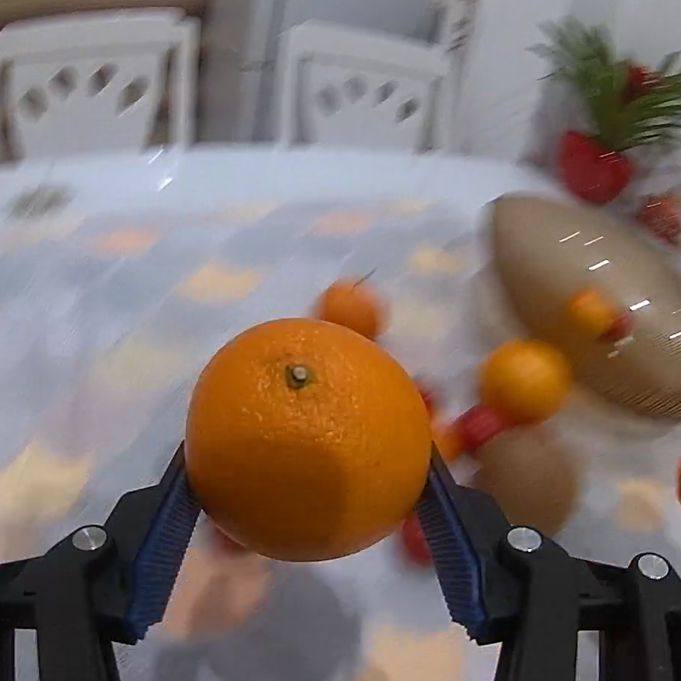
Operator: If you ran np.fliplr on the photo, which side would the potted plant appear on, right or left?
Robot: Left
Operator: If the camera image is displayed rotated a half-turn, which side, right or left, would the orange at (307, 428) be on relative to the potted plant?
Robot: Right
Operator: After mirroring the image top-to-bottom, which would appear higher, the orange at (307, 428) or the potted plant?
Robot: The orange
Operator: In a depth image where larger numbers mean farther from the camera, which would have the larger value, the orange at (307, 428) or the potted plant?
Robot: The potted plant
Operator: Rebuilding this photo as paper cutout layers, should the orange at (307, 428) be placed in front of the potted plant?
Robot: Yes
